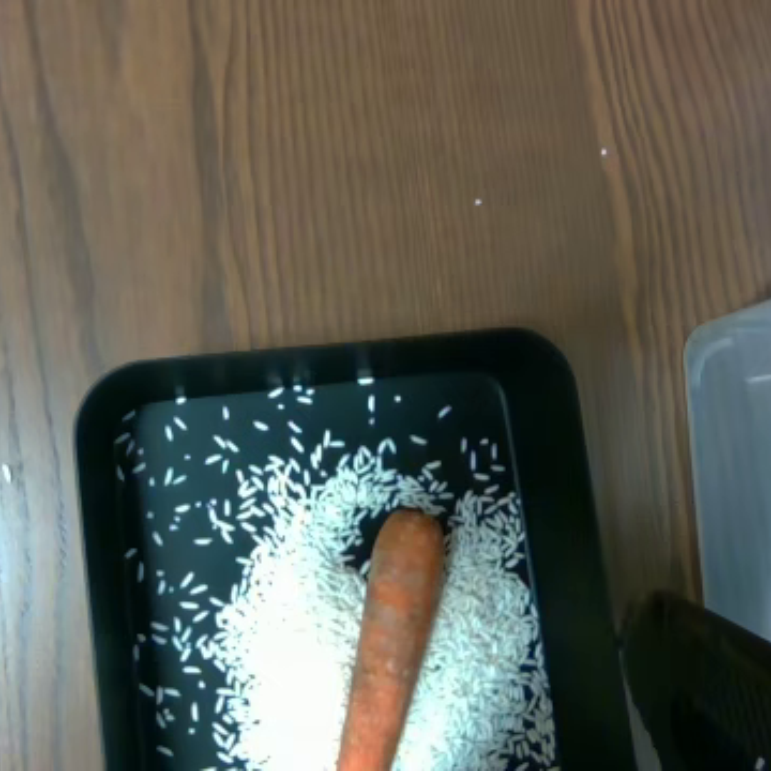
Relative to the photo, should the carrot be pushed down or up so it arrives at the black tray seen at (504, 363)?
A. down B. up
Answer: B
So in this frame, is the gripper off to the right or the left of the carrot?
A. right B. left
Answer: B
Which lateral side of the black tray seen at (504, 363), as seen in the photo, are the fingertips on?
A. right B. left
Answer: B
